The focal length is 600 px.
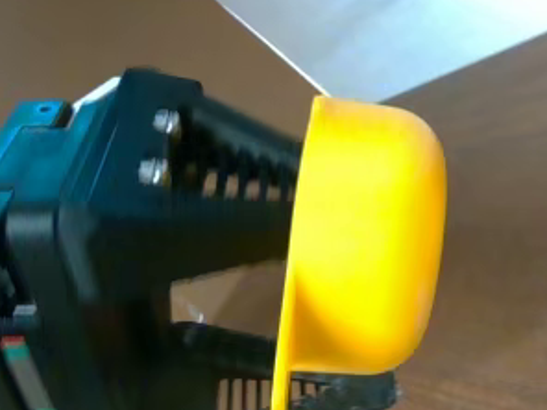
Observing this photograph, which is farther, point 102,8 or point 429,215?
point 102,8

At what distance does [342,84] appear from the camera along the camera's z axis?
0.944 metres

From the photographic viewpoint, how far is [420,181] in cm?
10.1

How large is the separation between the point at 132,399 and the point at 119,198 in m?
0.062

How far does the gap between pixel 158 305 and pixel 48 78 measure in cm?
75.9

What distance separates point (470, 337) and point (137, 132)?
0.346 meters

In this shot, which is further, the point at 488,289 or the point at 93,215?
the point at 488,289

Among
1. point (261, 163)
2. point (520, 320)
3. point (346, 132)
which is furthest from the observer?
point (520, 320)

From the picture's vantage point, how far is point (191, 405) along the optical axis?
0.602 feet

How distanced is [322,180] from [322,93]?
0.926 metres

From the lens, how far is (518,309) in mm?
391

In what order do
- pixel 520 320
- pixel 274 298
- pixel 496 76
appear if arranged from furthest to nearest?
pixel 274 298 > pixel 496 76 > pixel 520 320

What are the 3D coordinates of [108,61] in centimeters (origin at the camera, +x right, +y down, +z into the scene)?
(-24.0, -20.8, 89.3)

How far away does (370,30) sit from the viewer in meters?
0.798

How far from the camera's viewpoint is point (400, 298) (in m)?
0.101

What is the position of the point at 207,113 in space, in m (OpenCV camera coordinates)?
(-0.016, -0.022, 0.145)

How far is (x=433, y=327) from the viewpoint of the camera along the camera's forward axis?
1.479ft

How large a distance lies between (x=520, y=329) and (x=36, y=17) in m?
0.775

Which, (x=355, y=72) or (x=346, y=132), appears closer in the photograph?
(x=346, y=132)

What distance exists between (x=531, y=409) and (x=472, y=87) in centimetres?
44.4

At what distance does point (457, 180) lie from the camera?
57.5 centimetres

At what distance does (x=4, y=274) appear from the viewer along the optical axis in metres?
0.117

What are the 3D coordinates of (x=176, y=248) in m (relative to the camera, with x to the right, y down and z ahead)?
(-0.018, 0.008, 0.115)
